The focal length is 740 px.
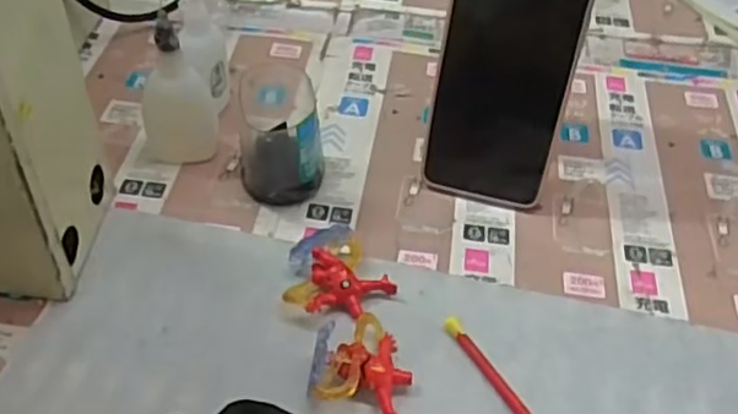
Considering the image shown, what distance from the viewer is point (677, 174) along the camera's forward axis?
0.491m

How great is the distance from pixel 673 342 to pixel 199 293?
10.11 inches

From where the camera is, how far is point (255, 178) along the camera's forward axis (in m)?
0.450

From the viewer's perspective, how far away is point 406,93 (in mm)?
540

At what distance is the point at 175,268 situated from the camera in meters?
0.417

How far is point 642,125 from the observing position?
52.6 centimetres

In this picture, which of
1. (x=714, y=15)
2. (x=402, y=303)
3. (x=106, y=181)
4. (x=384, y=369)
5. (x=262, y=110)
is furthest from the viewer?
(x=714, y=15)

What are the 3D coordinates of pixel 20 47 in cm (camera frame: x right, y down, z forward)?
(-15.4, -7.1, 32.9)

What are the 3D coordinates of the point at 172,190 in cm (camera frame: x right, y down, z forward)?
(-12.3, -1.0, 46.4)

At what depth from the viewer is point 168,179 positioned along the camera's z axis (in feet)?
1.548

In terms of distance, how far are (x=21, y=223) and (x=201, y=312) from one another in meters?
0.100

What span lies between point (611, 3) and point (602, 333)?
34.4 cm

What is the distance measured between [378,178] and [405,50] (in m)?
0.141

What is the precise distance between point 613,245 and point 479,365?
125 mm

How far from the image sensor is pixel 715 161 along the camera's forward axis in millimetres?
502

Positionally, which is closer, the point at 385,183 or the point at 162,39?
the point at 162,39

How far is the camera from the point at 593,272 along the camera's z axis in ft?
1.413

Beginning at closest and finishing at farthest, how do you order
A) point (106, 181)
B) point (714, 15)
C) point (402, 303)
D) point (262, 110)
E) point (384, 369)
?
point (384, 369), point (402, 303), point (106, 181), point (262, 110), point (714, 15)

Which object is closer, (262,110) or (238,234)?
(238,234)

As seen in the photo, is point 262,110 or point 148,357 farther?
point 262,110

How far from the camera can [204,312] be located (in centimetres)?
39.8

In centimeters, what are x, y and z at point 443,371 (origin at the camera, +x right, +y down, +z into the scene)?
(3.8, 8.4, 37.8)

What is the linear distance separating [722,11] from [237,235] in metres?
0.450
